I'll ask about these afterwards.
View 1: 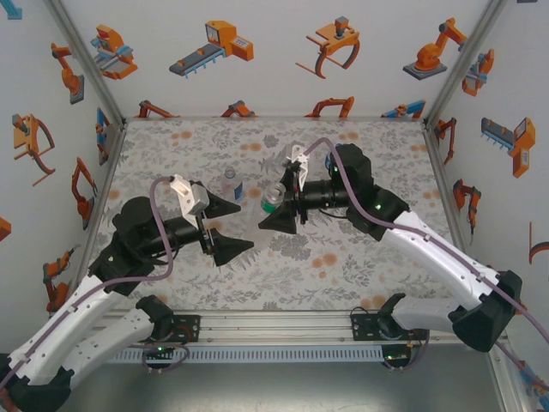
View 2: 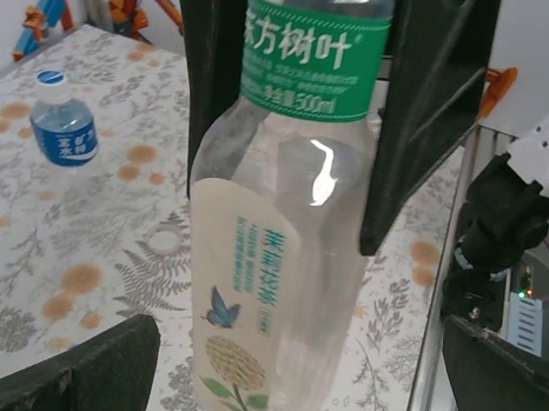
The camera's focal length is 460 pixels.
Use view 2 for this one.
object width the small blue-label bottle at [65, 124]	5.8 centimeters
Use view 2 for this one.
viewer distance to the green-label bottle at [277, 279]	14.8 centimeters
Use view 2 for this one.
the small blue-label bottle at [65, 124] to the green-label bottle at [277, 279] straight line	42.6 centimeters
